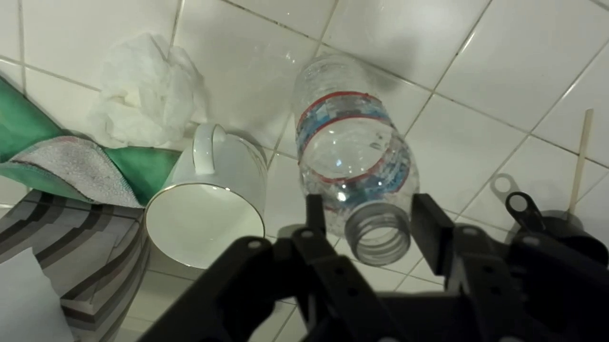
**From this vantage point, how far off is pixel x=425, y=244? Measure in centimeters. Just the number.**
15.4

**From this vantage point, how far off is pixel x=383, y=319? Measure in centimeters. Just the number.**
7.6

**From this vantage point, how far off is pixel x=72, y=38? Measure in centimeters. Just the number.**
28.3

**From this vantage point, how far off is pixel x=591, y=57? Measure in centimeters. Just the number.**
29.8

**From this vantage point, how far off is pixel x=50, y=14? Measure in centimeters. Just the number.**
27.3

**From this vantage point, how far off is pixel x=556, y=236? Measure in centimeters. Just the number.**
35.1

